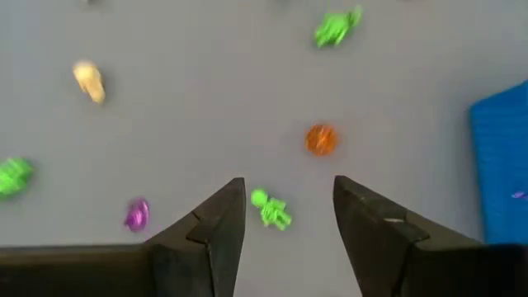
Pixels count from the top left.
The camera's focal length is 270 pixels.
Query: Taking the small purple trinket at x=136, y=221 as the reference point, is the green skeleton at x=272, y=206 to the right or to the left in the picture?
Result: right
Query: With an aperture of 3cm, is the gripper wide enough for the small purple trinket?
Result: yes
